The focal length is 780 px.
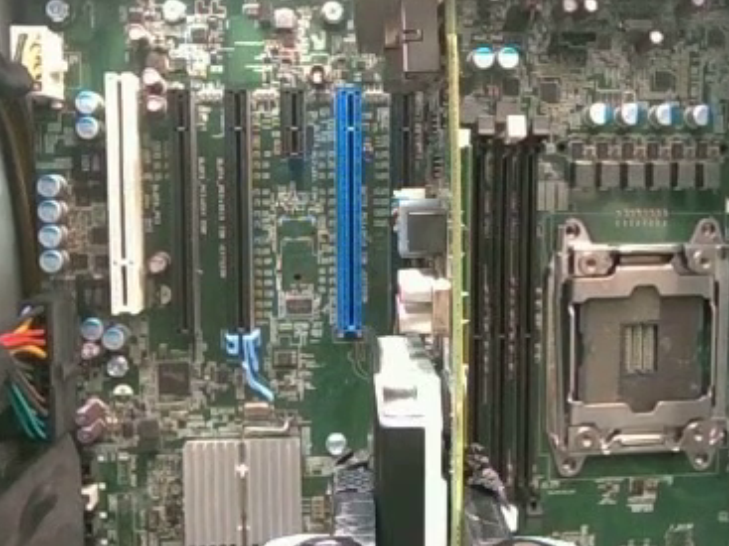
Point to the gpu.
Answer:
(412, 431)

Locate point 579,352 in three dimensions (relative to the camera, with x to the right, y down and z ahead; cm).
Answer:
(8.5, 3.1, 30.8)

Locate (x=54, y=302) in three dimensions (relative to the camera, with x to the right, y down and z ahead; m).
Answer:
(-0.108, 0.010, 0.275)

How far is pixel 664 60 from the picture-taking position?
301mm

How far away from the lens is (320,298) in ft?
0.988

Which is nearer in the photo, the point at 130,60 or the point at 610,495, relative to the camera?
the point at 130,60

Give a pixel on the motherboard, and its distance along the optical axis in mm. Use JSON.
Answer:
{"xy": [281, 364], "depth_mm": 302}

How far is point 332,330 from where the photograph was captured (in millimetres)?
303

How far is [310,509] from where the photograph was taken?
12.14 inches

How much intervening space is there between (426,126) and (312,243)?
6.2cm

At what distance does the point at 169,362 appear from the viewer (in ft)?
0.981

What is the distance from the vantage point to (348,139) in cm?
29.0

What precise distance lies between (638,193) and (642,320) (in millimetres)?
50

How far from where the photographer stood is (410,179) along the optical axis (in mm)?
295

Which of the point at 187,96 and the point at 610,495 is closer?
the point at 187,96

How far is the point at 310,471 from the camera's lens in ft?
1.008

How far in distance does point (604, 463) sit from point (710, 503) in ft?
0.163

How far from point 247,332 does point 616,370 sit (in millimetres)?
146
